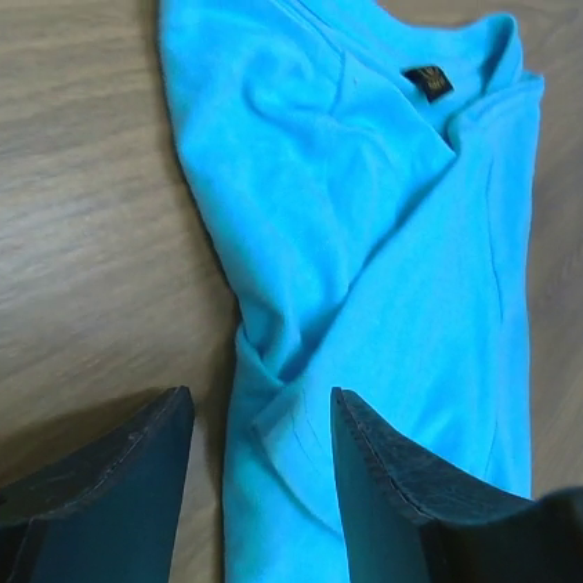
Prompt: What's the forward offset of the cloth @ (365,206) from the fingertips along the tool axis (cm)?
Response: 7.5 centimetres ahead.

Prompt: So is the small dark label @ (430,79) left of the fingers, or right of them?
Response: Right, no doubt.

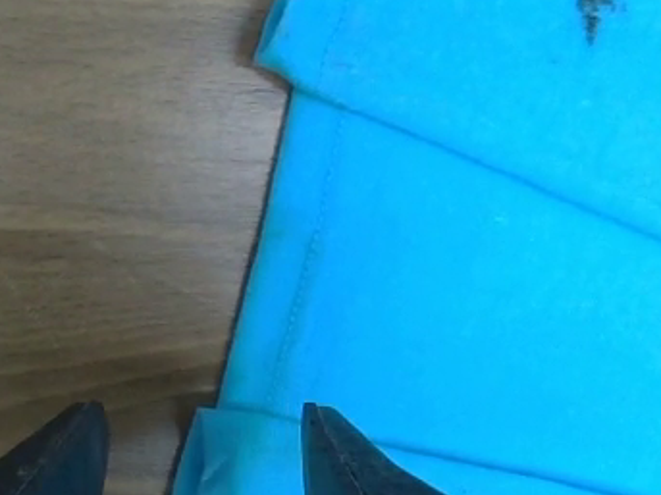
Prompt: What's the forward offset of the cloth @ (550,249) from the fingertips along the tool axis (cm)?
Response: 4.9 centimetres ahead.

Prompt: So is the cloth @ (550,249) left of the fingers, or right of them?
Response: Right, no doubt.

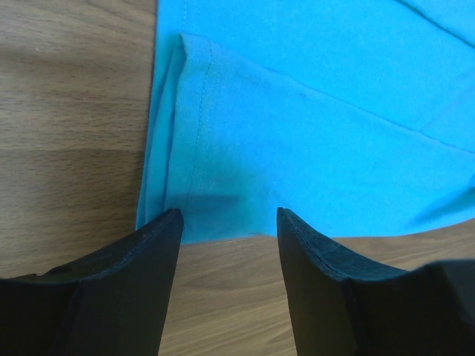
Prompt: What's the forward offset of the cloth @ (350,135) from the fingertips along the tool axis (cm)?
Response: 6.2 centimetres ahead.

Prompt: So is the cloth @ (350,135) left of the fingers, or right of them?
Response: Right, no doubt.

